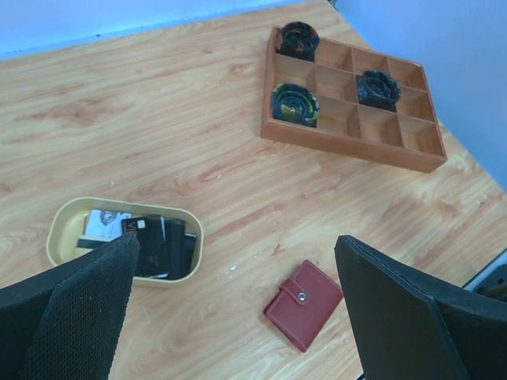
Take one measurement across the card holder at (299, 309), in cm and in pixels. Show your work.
Actual size ≈ 7.7 cm
Edge pixels: (280, 285), (325, 322)
Size in pixels = sqrt((325 - 280)^2 + (322 - 285)^2) = 58 px
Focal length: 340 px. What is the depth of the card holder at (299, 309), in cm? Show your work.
Distance from the camera = focal length * actual size / size in pixels = 340 * 7.7 / 58 = 45.1 cm
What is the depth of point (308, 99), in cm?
60.8
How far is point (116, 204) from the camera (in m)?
0.461
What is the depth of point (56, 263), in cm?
41.9
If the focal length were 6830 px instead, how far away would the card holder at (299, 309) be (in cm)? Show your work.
Distance from the camera = focal length * actual size / size in pixels = 6830 * 7.7 / 58 = 906.7 cm
